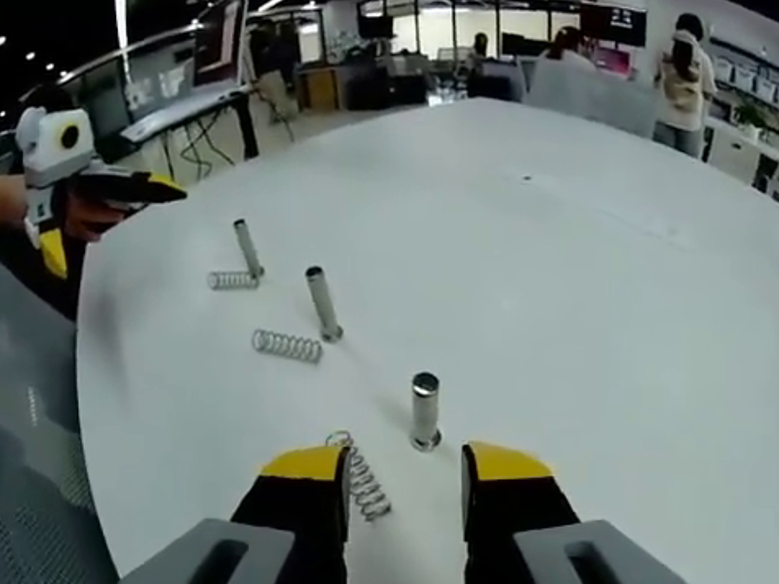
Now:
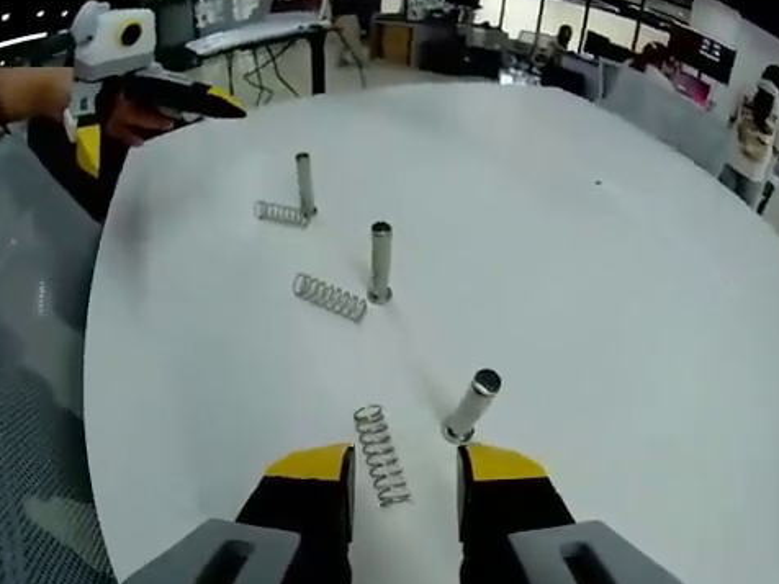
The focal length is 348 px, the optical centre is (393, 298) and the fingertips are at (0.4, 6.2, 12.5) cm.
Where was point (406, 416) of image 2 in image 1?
[377, 438]
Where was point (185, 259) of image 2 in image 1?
[155, 339]
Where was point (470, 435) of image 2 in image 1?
[438, 440]
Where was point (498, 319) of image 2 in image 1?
[445, 332]
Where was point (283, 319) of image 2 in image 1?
[249, 375]
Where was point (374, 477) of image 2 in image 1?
[355, 495]
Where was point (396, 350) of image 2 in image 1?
[356, 382]
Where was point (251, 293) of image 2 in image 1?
[217, 357]
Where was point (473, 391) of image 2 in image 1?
[416, 395]
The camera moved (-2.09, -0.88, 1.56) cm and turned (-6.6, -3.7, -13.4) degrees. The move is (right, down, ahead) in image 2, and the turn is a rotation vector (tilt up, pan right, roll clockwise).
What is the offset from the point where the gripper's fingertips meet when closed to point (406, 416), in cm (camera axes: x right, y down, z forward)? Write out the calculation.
Same point in image 1: (377, 438)
Lens distortion: too large to triangulate
Estimated depth ≈ 17.7 cm
Right of the camera ≈ 0.7 cm
Down from the camera ≈ 6.3 cm
Offset = (right, down, depth) - fingertips = (0.7, 6.3, 17.7) - (0.4, 6.2, 12.5) = (0.3, 0.1, 5.2) cm
If I closed now, would that point be between the fingertips? no
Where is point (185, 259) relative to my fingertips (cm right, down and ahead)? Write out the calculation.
Same point in image 1: (155, 339)
Lens distortion: too large to triangulate
Estimated depth ≈ 25.3 cm
Right of the camera ≈ -17.4 cm
Down from the camera ≈ -3.3 cm
Offset = (right, down, depth) - fingertips = (-17.4, -3.3, 25.3) - (0.4, 6.2, 12.5) = (-17.8, -9.5, 12.8) cm
If I closed now, would that point be between the fingertips? no
